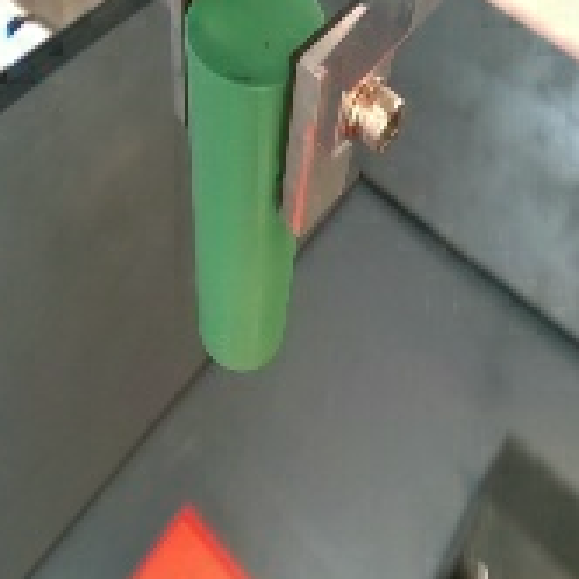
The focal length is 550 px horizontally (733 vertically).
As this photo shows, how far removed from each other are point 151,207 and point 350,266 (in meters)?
0.197

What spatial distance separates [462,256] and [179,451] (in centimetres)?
29.2

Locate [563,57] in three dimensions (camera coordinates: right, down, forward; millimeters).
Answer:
(235, -152, 497)

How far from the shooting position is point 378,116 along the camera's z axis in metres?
0.115

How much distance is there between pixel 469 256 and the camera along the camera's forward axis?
0.526 meters

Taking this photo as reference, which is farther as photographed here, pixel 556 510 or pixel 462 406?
pixel 462 406

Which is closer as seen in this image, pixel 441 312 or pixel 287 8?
pixel 287 8

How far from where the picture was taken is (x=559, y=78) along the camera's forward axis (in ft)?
1.634

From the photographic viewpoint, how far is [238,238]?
5.89 inches

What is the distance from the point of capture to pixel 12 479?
356 mm

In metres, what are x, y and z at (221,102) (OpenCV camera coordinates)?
(-0.016, -0.032, 0.122)

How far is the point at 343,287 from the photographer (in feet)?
1.672

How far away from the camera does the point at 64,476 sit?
380 mm

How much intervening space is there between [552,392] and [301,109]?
1.425ft

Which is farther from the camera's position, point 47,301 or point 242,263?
point 47,301

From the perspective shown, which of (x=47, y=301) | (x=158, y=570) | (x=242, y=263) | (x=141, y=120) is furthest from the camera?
(x=141, y=120)

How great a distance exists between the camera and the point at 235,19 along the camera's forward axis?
128 millimetres

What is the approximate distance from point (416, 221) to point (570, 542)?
238 mm

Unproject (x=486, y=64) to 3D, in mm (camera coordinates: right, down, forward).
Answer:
(179, -156, 519)

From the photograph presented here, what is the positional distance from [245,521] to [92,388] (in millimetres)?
134

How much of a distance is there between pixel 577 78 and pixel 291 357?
0.997 feet

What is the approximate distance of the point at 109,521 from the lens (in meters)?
0.393

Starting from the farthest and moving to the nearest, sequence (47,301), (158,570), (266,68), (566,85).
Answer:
(566,85) → (47,301) → (158,570) → (266,68)
